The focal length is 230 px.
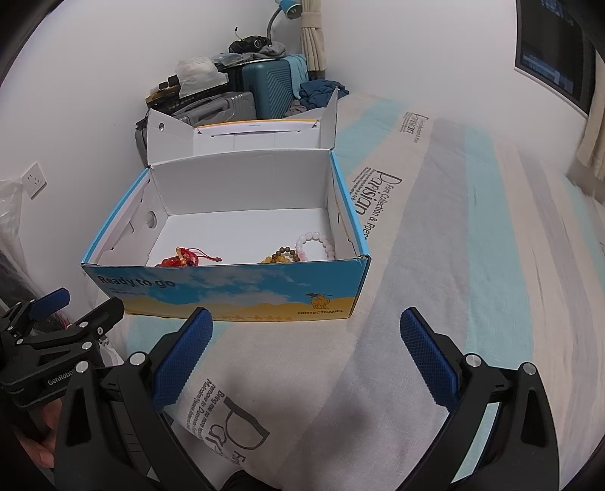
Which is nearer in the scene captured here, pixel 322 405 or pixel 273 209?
pixel 322 405

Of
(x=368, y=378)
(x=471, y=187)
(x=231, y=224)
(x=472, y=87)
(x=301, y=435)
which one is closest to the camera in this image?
(x=301, y=435)

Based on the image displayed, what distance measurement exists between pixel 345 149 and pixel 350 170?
128mm

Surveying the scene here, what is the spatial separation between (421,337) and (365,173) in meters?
0.518

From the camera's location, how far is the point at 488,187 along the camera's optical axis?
53.0 centimetres

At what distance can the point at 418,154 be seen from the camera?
0.647 m

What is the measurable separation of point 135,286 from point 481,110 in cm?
133.8

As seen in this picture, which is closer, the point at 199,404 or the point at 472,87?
the point at 199,404

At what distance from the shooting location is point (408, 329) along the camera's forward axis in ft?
0.329

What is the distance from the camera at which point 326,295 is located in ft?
0.789

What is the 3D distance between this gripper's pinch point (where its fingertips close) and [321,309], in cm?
13.9

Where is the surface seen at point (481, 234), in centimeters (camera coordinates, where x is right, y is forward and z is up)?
(36.5, 39.4, 2.5)

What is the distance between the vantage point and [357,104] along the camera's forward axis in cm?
91.3

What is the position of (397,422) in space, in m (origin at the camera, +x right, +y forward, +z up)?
(0.098, 0.191, -0.197)

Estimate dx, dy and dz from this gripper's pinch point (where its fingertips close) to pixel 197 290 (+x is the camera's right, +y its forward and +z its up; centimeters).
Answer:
(-11.8, 9.2, -1.0)

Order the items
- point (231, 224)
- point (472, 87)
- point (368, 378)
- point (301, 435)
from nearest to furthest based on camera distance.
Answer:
point (301, 435) < point (368, 378) < point (231, 224) < point (472, 87)

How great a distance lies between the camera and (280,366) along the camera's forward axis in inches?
9.56

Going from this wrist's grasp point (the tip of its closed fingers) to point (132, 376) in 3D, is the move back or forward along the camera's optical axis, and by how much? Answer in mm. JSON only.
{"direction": "back", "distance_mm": 80}

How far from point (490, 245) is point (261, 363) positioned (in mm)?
471

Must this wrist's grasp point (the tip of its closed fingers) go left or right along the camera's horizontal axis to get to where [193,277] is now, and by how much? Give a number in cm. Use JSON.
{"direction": "left", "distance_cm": 11.2}

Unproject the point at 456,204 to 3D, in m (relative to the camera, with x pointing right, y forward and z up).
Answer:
(0.349, 0.464, 0.098)

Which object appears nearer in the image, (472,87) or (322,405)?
(322,405)

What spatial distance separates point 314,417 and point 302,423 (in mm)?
14

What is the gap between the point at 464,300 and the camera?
0.955ft

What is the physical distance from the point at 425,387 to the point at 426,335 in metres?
0.208

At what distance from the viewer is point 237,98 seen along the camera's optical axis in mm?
722

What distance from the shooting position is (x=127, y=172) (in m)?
0.671
